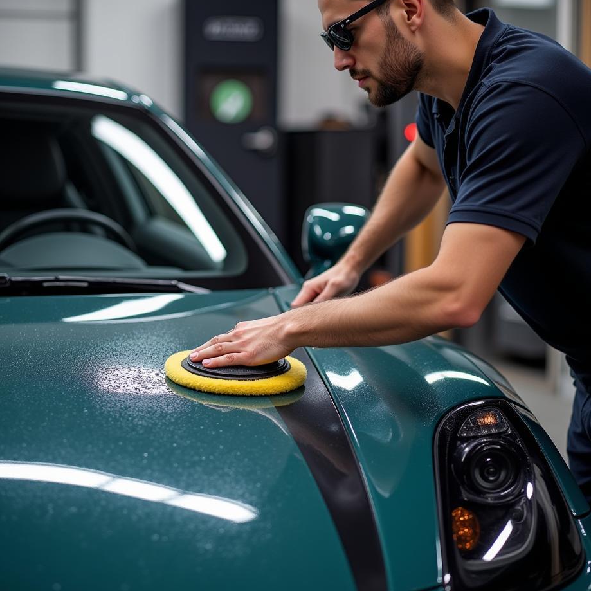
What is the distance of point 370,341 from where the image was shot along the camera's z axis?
129 cm

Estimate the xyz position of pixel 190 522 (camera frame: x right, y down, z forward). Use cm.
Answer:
(-12, 27, 99)

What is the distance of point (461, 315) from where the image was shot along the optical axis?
48.1 inches

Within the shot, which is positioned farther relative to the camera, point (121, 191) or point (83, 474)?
point (121, 191)

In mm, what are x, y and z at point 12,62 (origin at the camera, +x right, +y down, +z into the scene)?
(-2550, -2104, 7543)

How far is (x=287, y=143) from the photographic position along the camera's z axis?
770cm

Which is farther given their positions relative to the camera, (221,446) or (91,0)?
(91,0)

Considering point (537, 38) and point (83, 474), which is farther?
point (537, 38)

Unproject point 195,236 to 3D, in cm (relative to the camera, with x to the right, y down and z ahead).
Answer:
(-24, -14, 205)

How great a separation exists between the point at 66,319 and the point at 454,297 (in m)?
0.72

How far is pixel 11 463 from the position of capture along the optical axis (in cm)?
104

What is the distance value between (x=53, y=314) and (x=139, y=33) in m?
6.64

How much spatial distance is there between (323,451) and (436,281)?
29 cm

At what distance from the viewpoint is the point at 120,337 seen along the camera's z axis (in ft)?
4.76

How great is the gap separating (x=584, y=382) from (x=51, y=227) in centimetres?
129

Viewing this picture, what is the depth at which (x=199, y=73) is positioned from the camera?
24.7 feet

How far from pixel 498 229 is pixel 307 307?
12.8 inches

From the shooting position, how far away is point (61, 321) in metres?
1.51

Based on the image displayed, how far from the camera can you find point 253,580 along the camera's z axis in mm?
950

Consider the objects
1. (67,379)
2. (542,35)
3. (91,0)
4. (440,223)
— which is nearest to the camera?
(67,379)

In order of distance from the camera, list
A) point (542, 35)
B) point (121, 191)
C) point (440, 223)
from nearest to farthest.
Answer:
point (542, 35), point (121, 191), point (440, 223)

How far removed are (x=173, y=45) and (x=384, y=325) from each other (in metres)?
7.04

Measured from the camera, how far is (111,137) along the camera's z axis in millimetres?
2189
